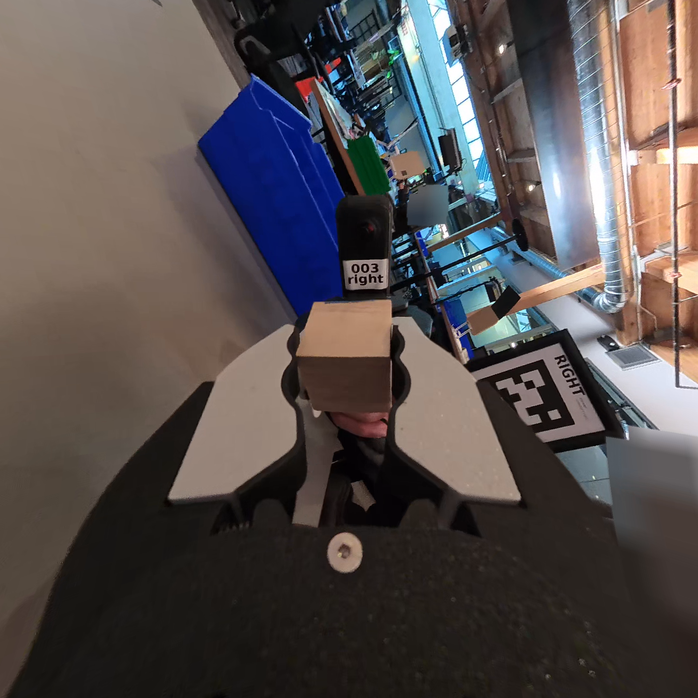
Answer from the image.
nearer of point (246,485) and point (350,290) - Point (246,485)
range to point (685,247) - 323.3 centimetres
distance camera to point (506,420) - 7.9 centimetres
